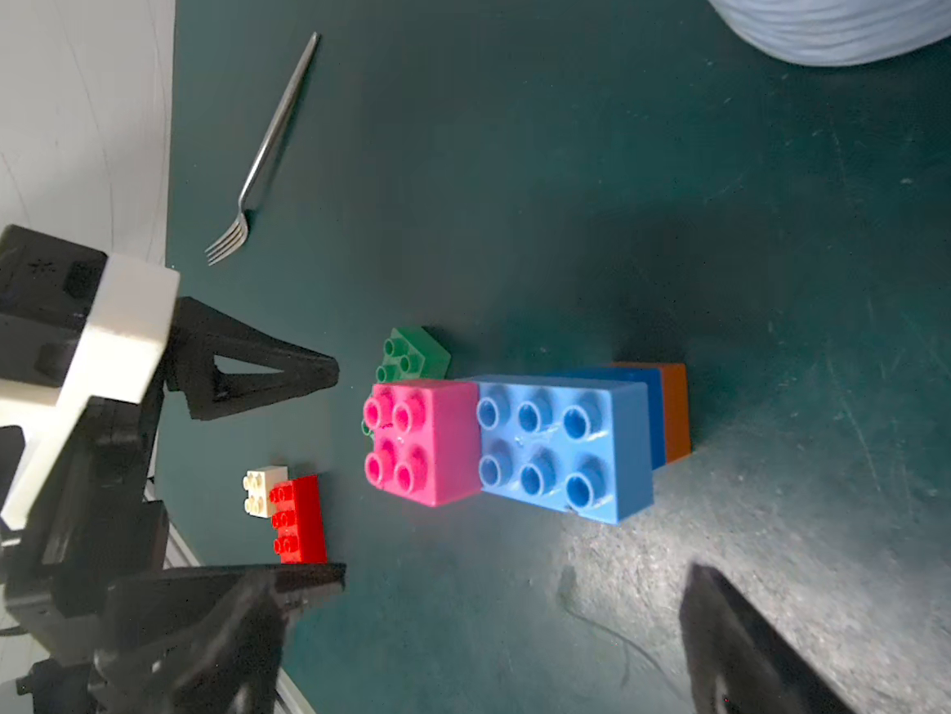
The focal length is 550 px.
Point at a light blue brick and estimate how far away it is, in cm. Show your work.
Pixel: (571, 428)
Edge pixels: (482, 448), (650, 451)
Apparent size = sqrt((650 - 482)^2 + (451 - 448)^2) = 168 px
Real size: about 4.9 cm
Distance from the camera = focal length * real size / apparent size = 550 * 4.9 / 168 = 16.0 cm
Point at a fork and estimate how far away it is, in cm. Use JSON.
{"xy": [234, 237], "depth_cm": 52.2}
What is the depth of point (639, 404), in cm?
15.1
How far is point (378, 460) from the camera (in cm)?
17.4
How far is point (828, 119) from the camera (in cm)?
17.8
